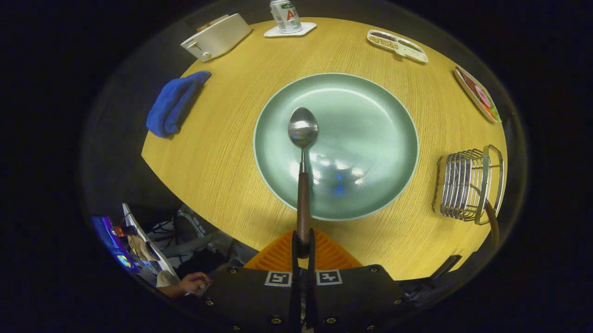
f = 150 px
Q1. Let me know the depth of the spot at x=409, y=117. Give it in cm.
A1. About 14 cm from the camera.

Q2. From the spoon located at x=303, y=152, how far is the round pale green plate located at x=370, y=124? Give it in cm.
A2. Estimated: 10 cm.

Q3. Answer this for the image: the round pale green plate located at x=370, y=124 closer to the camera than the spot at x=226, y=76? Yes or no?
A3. Yes.

